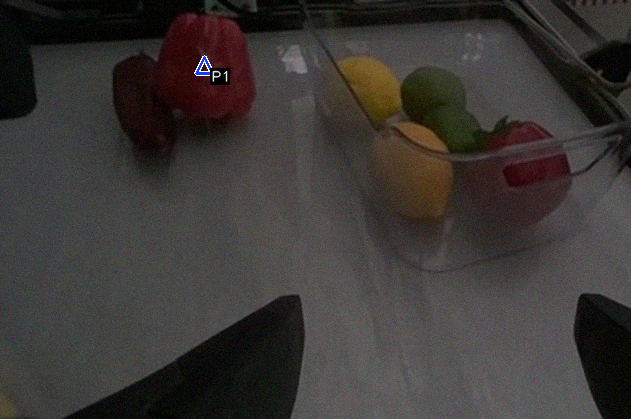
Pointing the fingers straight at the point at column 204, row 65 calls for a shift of 5.8 in to the left and 1.6 in up.
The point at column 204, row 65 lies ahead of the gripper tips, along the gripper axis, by 11.7 in.
